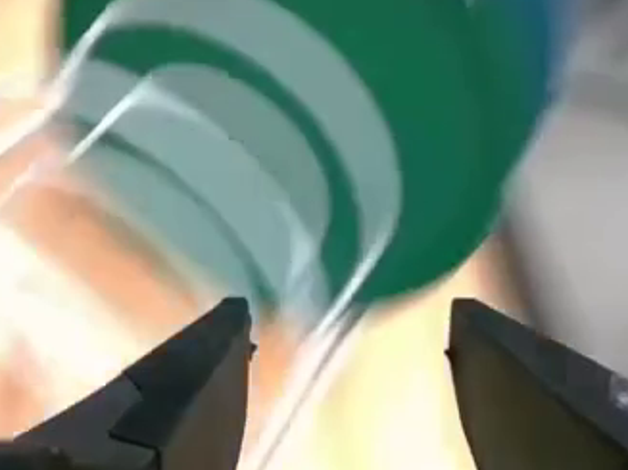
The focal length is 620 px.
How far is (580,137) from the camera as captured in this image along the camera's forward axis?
6.884 feet

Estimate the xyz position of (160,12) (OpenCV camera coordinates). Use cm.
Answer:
(-7.8, -11.4, 30.7)

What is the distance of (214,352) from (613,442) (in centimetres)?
4.6

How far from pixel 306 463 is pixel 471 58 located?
0.240 meters

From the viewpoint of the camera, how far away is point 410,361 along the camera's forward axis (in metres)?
0.427

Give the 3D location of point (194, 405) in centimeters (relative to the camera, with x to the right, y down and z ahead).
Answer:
(-1.3, 1.8, 6.6)

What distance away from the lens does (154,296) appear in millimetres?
371

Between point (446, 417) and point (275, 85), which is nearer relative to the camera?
point (275, 85)

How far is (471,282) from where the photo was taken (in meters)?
0.488

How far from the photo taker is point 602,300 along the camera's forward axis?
1.752 m

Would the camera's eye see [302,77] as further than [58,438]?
Yes

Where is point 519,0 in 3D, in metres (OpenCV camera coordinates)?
(0.088, -0.101, 0.263)

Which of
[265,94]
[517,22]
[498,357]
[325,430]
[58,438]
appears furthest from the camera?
[325,430]

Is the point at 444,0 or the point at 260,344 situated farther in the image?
the point at 260,344

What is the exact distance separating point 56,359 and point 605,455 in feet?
1.044

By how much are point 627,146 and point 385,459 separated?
2.139 m

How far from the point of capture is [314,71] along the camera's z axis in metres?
0.300

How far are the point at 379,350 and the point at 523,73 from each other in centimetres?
21.5

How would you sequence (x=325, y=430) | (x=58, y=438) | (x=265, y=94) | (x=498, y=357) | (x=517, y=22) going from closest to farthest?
(x=58, y=438) → (x=498, y=357) → (x=517, y=22) → (x=265, y=94) → (x=325, y=430)

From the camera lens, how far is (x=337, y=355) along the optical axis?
404mm

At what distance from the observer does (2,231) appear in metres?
0.351

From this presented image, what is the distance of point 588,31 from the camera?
251.4cm

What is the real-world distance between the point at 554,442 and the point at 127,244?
0.340 meters
